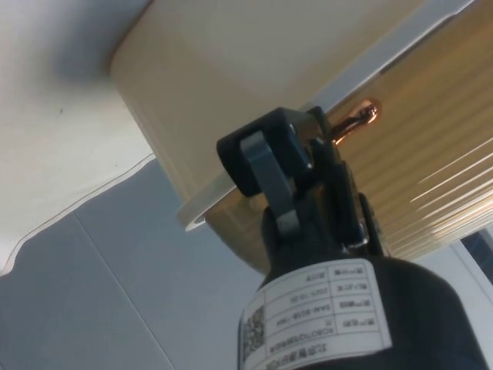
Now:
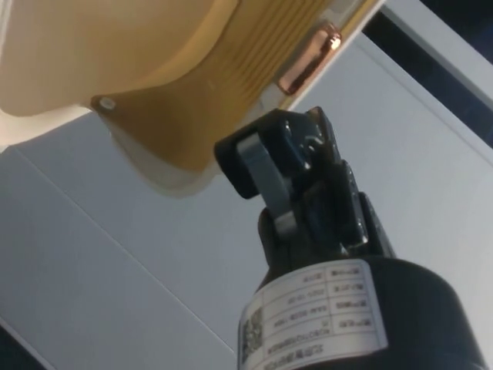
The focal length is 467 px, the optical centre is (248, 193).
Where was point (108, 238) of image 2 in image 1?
[110, 275]
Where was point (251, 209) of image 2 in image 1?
[255, 278]
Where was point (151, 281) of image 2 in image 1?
[141, 327]
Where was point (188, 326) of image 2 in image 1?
out of view
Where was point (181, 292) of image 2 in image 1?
[168, 344]
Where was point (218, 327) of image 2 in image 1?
out of view
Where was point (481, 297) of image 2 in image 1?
out of view
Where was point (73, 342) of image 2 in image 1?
out of view
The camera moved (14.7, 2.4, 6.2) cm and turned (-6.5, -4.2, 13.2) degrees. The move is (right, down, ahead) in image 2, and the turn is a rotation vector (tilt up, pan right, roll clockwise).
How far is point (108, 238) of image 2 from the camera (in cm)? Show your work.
Match in image 1: (110, 275)
Lens distortion: small
Without the rotation = (110, 275) rotated by (6.5, 4.2, -13.2) degrees = (164, 245)
Shift in x = 164 − 108 = 56 px
Pixels from centre = 164 − 248 = -84 px
Depth = (focal length × move right − pixels from centre × move ahead) / shift = (467 × 14.7 − (-84) × 6.2) / 56 = (6864.9 − (-520.8)) / 56 = 7385.7 / 56 = 131.9 cm
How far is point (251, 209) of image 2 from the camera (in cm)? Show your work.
Match in image 1: (255, 278)
Lens distortion: small
Without the rotation = (255, 278) rotated by (6.5, 4.2, -13.2) degrees = (302, 217)
Shift in x = 302 − 251 = 51 px
Pixels from centre = 302 − 248 = 54 px
Depth = (focal length × move right − pixels from centre × move ahead) / shift = (467 × 14.7 − 54 × 6.2) / 51 = (6864.9 − 334.8) / 51 = 6530.1 / 51 = 128.0 cm
